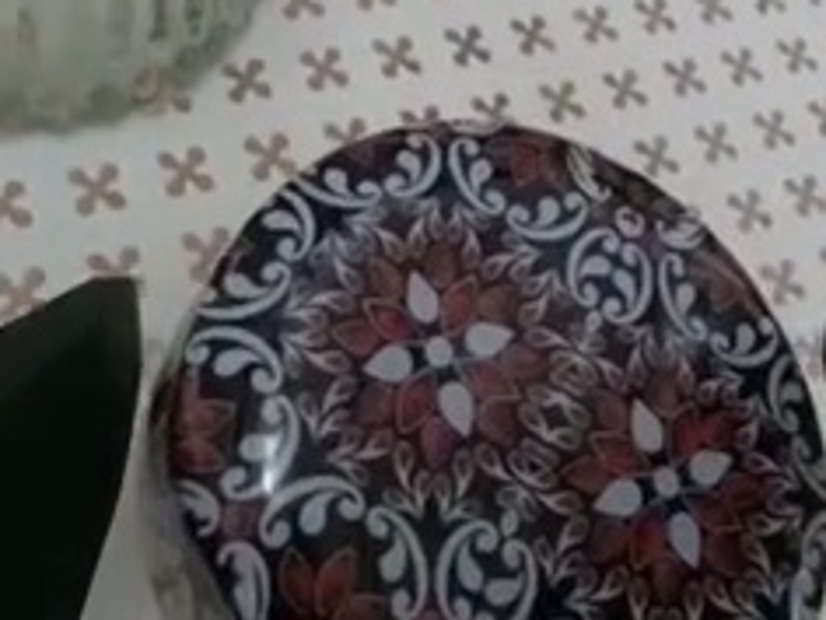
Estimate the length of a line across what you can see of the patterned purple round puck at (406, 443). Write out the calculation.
True size ≈ 6.0 cm
Opposite edges: (155, 443), (824, 443)
Apparent size = 824 - 155 = 669 px
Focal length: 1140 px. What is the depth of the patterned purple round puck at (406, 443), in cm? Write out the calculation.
Distance from the camera = focal length · true size / apparent size = 1140 · 6.0 / 669 = 10.2 cm
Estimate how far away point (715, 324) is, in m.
0.105
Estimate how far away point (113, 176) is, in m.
0.138
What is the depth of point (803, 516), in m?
0.100
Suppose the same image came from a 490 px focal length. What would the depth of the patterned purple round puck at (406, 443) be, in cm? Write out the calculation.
Distance from the camera = focal length · true size / apparent size = 490 · 6.0 / 669 = 4.4 cm
